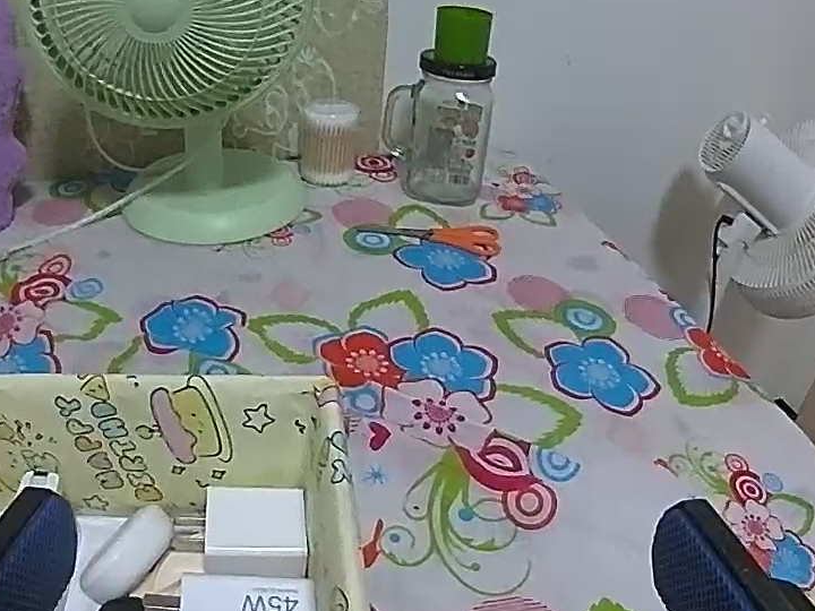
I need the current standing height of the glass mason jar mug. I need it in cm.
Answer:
13.3 cm
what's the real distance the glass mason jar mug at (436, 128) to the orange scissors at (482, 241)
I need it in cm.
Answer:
11.8 cm
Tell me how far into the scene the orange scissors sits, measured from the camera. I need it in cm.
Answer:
62.0 cm
